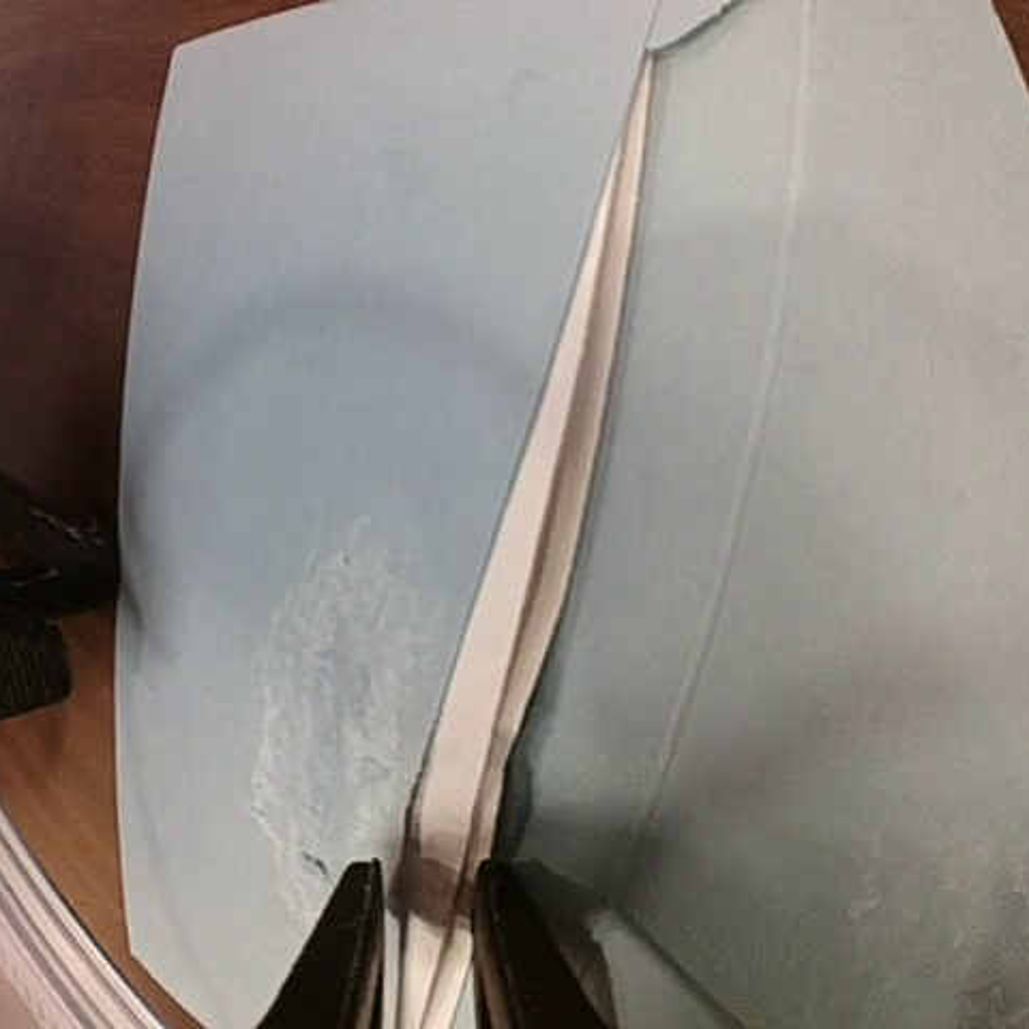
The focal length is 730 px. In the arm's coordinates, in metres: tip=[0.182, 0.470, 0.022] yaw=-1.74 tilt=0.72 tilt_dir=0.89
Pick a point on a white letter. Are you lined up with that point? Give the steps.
White letter: pixel (556, 537)
Going straight down, the gripper lands at: (434, 894)
Offset right in the picture ≈ 0.017 m
Offset up in the picture ≈ 0.052 m
Picture right, in the arm's axes = (cos(yaw), sin(yaw)) = (cos(-1.74), sin(-1.74)) = (-0.168, -0.986)
Picture up, in the arm's axes = (-sin(yaw), cos(yaw)) = (0.986, -0.168)
Move = offset right · picture right + offset up · picture up = 0.017 · (-0.168, -0.986) + 0.052 · (0.986, -0.168) = (0.048, -0.025) m
Target = tip + move = (0.182, 0.470) + (0.048, -0.025) = (0.230, 0.445) m
Length of the move = √(0.048² + (-0.025)²) = 0.054 m
Lined up (within 0.02 m)? 0.054 ≥ 0.02, so no
